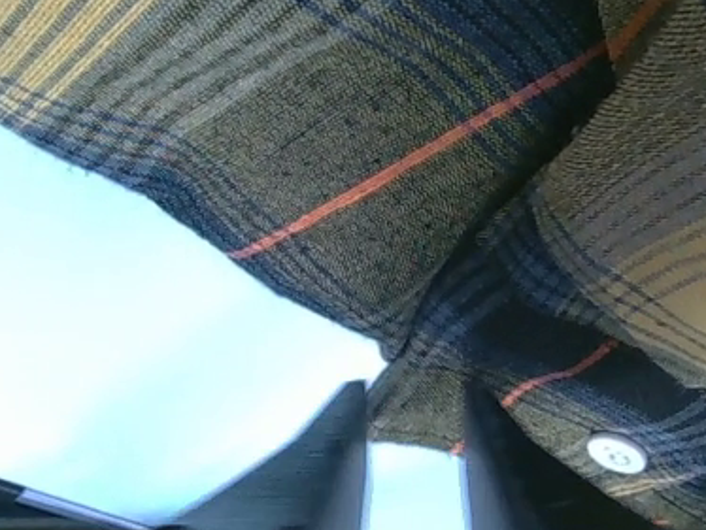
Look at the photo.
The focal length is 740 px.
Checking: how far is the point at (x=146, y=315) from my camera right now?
I'd say 189 mm.
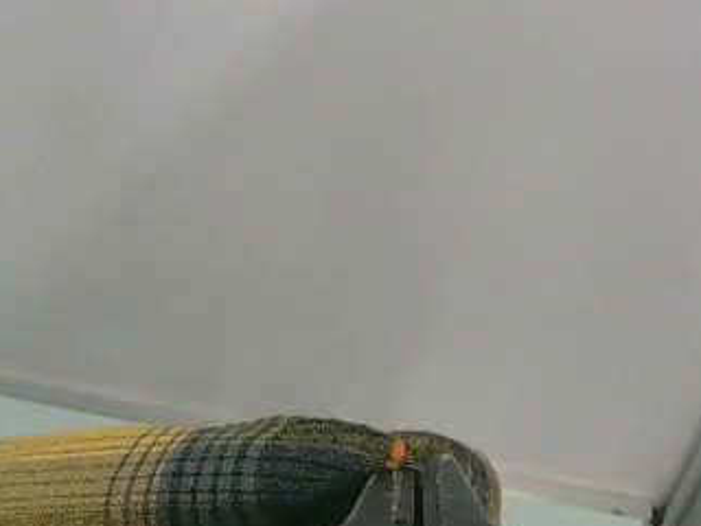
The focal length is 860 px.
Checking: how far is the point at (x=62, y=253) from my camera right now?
I'd say 772 mm.
